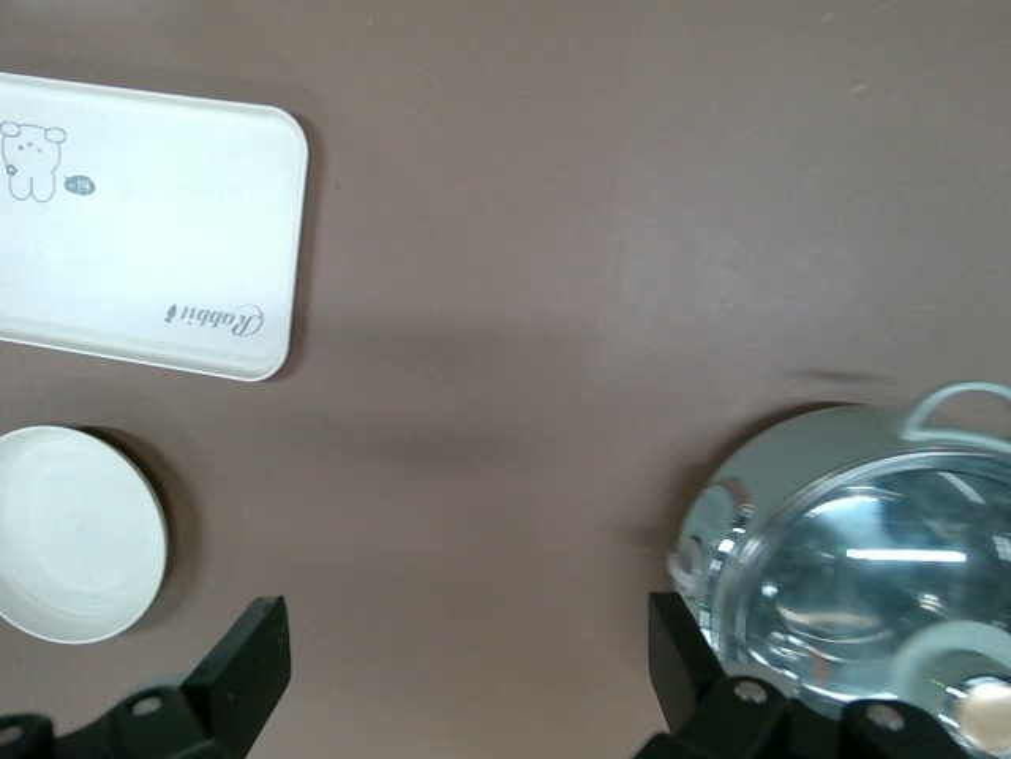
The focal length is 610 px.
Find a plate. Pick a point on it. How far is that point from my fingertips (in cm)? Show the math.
Where the fingertips would meet: pixel (469, 604), depth ≈ 16.4 cm
Plate: pixel (73, 539), depth ≈ 55.2 cm
Forward = object depth - fingertip depth = 55.2 - 16.4 = 38.8 cm
Right of the fingertips ≈ -38.7 cm
Down from the fingertips ≈ 8.4 cm
Straight-line distance = √(forward² + right² + down²) = √(38.8² + (-38.7)² + 8.4²) = 55.4 cm
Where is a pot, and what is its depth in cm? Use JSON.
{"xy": [863, 555], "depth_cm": 42.4}
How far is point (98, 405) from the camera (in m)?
0.54
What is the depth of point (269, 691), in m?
0.14
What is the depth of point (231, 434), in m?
0.53
